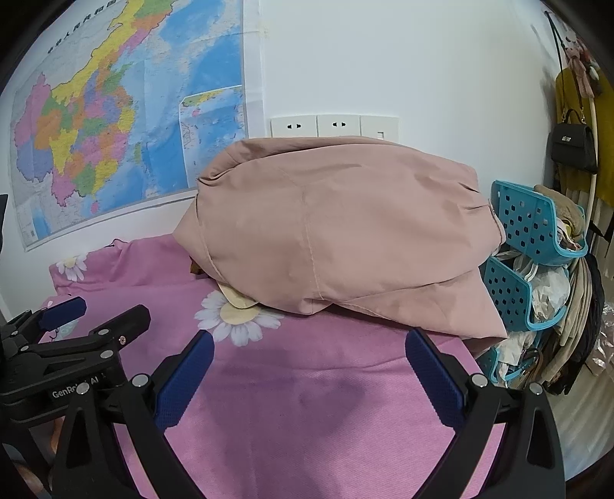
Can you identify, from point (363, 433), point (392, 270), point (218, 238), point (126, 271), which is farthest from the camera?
point (126, 271)

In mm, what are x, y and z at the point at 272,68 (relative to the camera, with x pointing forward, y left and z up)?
(330, 63, 366)

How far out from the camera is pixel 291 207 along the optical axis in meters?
0.321

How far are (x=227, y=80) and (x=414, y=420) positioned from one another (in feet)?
1.888

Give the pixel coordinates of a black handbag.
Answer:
(573, 146)

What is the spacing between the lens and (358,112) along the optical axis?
15.38 inches

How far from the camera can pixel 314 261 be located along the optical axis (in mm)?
289

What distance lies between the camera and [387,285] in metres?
0.263

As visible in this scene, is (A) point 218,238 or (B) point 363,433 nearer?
(B) point 363,433

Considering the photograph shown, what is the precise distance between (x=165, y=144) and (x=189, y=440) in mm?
497

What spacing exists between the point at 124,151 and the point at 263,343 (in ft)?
1.630

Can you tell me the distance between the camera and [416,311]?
9.81 inches

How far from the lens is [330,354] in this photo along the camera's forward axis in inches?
9.19

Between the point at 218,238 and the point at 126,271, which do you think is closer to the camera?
the point at 218,238

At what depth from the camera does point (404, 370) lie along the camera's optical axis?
21.1 cm

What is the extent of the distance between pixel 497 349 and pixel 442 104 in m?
0.632

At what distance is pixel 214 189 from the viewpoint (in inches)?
14.39

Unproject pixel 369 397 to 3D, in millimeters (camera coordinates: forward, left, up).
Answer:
(191, -60, -127)

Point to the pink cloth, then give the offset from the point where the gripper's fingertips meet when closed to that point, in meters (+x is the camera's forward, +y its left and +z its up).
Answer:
(307, 403), offset (0.062, 0.000, -0.093)
